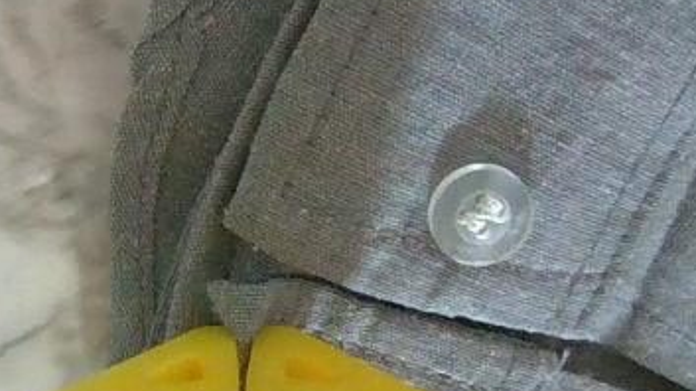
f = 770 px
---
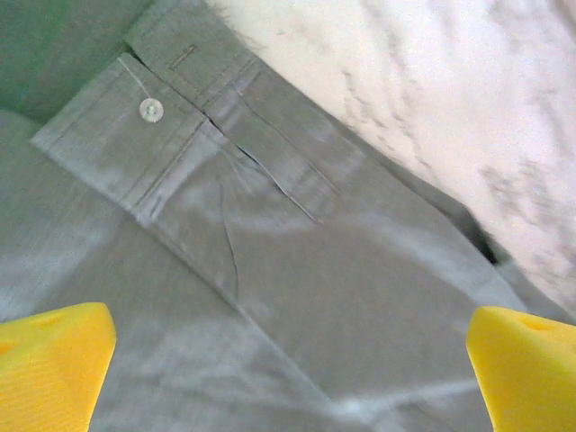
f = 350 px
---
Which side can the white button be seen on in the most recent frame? left
